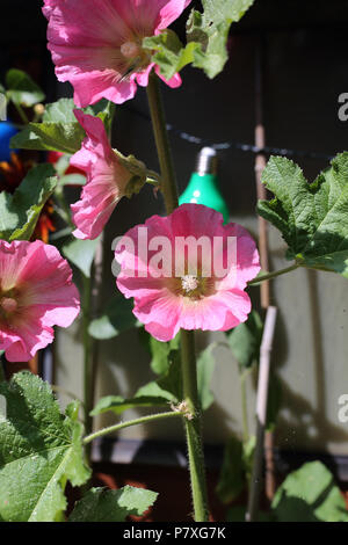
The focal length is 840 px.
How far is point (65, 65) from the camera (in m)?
0.58
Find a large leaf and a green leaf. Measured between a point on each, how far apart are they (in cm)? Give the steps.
Large leaf: at (58, 128), depth ≈ 59.4 cm
Green leaf: at (113, 504), depth ≈ 60.8 cm
Gap in the image plane ≈ 27.4 cm
Depth gap = 60.8 − 59.4 = 1.4 cm
Distance = √(gap in the image plane² + depth gap²) = √(27.4² + 1.4²) = 27.4 cm
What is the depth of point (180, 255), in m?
0.58
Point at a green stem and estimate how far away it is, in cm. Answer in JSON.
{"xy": [186, 338], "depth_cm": 61.9}
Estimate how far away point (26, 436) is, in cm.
61.5
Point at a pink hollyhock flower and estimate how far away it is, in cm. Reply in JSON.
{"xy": [185, 286], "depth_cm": 58.4}
